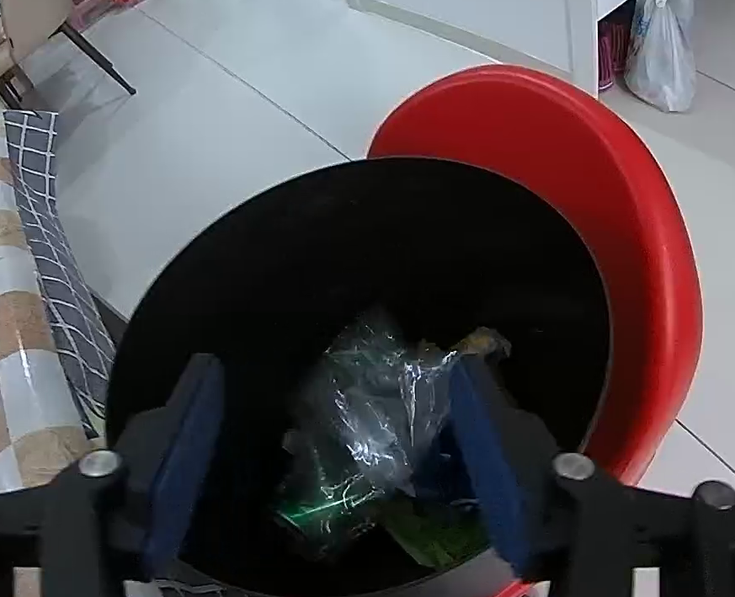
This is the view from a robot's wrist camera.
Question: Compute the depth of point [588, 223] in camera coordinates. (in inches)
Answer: The z-distance from the camera to point [588, 223] is 10.3 in.

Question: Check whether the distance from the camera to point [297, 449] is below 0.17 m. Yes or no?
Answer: No.

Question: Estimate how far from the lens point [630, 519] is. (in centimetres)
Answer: From the viewpoint of this photo, point [630, 519] is 6.8 cm away.

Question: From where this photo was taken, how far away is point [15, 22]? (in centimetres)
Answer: From where the picture was taken, point [15, 22] is about 116.8 cm away.

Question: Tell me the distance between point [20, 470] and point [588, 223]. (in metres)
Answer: Point [20, 470] and point [588, 223] sit about 0.323 m from each other.

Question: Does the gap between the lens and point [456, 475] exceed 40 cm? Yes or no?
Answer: No.

